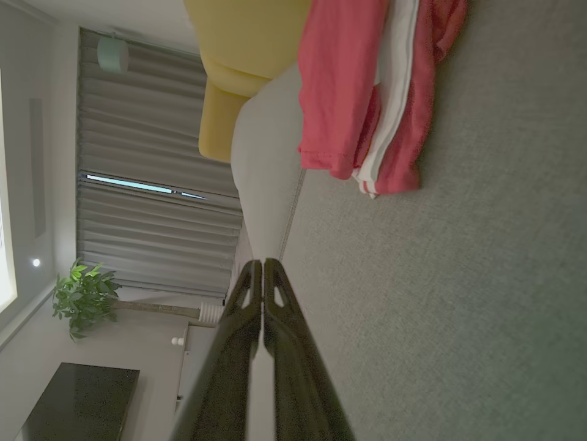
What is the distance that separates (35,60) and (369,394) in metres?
3.87

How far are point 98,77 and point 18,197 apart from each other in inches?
58.93

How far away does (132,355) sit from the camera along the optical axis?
280.3 cm

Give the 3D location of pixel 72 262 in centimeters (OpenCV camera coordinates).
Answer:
(-284.1, 52.8, 353.6)

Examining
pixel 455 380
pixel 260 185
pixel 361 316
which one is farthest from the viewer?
pixel 260 185

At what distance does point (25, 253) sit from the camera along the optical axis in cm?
293.6

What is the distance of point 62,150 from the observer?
123.57 inches

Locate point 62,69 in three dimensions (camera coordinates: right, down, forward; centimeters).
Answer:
(-237.2, -156.8, 292.2)

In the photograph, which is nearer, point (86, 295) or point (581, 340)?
point (581, 340)

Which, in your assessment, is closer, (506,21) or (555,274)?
(555,274)

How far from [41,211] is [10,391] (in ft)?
6.33

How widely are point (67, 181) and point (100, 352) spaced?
198.4 cm

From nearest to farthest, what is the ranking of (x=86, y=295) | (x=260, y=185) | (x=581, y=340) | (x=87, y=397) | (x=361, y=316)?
(x=581, y=340)
(x=361, y=316)
(x=260, y=185)
(x=87, y=397)
(x=86, y=295)

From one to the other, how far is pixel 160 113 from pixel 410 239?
3707 millimetres

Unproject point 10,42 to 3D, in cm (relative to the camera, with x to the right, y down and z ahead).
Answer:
(-235.4, -150.5, 228.9)

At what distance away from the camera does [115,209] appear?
3.52 meters

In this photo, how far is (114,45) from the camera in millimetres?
2629

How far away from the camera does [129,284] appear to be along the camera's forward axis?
12.592ft

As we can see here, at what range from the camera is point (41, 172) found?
119.78 inches

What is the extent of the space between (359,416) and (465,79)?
0.21 m

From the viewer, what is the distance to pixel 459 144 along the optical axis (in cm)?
16.7

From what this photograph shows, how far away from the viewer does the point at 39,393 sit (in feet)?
7.05

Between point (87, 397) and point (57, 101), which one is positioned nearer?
point (87, 397)
